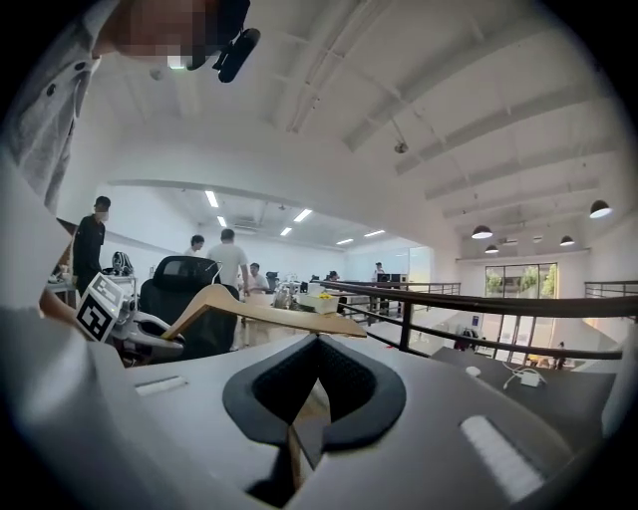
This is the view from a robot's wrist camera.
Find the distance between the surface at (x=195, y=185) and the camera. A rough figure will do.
62 in
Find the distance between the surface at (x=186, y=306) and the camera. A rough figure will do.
23 in
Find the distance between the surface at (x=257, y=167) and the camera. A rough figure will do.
74 in
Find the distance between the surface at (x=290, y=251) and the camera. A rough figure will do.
236 in
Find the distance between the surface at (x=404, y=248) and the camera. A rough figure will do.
196 in
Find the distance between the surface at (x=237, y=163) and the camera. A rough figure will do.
69 in
